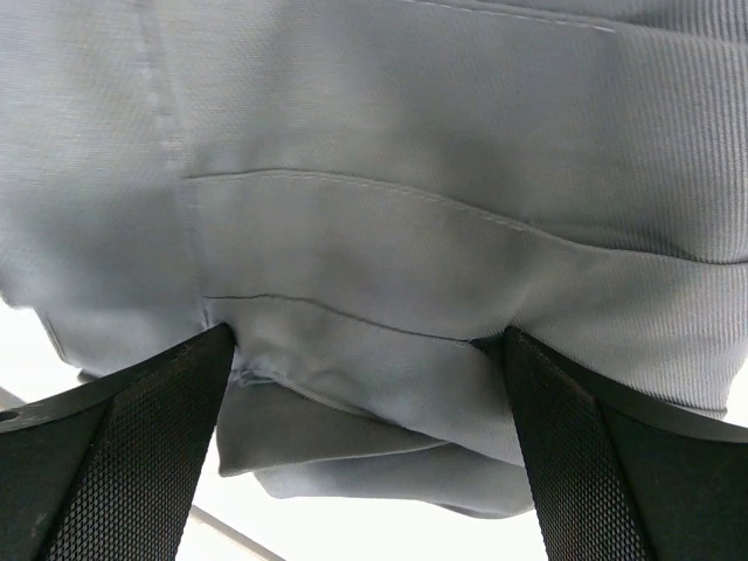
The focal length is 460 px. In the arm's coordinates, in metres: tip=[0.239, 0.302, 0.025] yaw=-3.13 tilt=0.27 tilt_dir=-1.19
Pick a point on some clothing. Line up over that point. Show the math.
Clothing: pixel (386, 234)
Where the gripper would land: (366, 336)
Error right in the picture ≈ 0.006 m
Error up in the picture ≈ 0.041 m
Picture right, in the arm's axes = (cos(yaw), sin(yaw)) = (cos(-3.13), sin(-3.13)) = (-1.000, -0.012)
Picture up, in the arm's axes = (-sin(yaw), cos(yaw)) = (0.012, -1.000)
Move = error right · picture right + error up · picture up = 0.006 · (-1.000, -0.012) + 0.041 · (0.012, -1.000) = (-0.006, -0.041) m
New position = tip + move = (0.239, 0.302) + (-0.006, -0.041) = (0.233, 0.261) m
Length of the move = √((-0.006)² + (-0.041)²) = 0.041 m
Lined up to begin with (within 0.02 m)? 0.041 ≥ 0.02, so no
